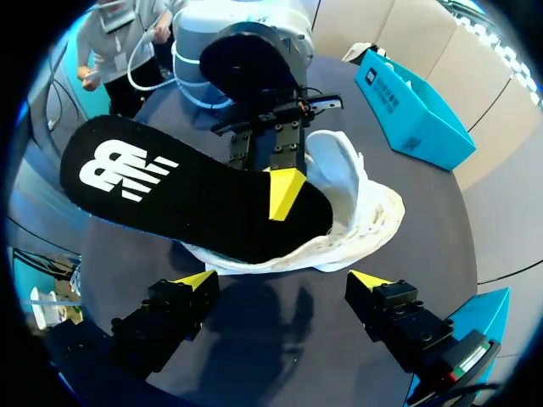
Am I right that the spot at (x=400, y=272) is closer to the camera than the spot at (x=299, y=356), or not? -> no
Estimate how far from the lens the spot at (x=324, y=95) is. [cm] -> 12.2
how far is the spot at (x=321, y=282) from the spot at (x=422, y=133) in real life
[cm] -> 37.1
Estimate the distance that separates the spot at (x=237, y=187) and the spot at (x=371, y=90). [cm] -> 53.2
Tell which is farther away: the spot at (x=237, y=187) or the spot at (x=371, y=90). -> spot at (x=371, y=90)
